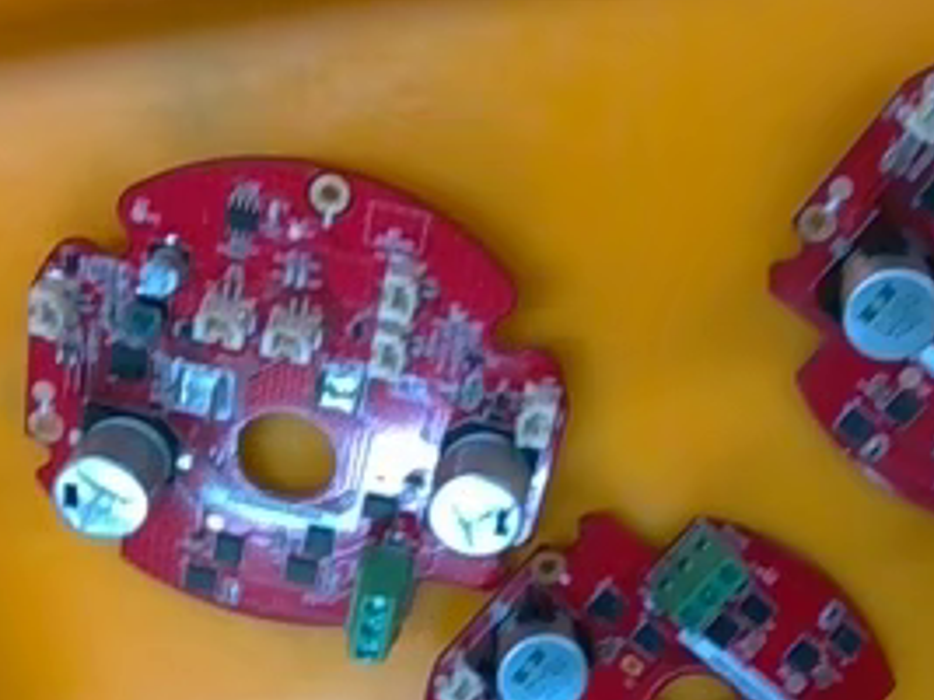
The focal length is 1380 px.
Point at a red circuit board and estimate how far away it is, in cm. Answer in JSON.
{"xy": [211, 302], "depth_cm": 22.4}
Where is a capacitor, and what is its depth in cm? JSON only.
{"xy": [117, 474], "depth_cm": 22.4}
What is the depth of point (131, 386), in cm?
23.4
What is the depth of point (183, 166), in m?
0.218
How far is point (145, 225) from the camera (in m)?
0.221
